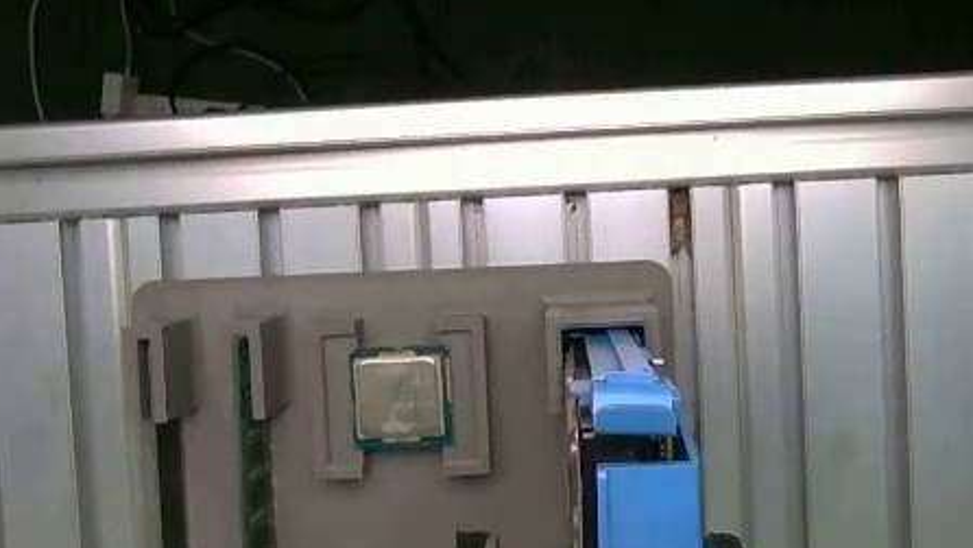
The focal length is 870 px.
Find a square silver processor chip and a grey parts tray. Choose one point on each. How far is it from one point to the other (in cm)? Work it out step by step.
Square silver processor chip: at (398, 383), depth ≈ 31.6 cm
Grey parts tray: at (297, 525), depth ≈ 33.2 cm
Offset in the image plane ≈ 7.1 cm
Depth offset = 33.2 - 31.6 = 1.6 cm
Straight-line distance = √(offset in the image plane² + depth offset²) = √(7.1² + 1.6²) = 7.3 cm
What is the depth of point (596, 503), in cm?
17.5
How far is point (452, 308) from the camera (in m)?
0.33
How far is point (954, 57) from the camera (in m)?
1.16
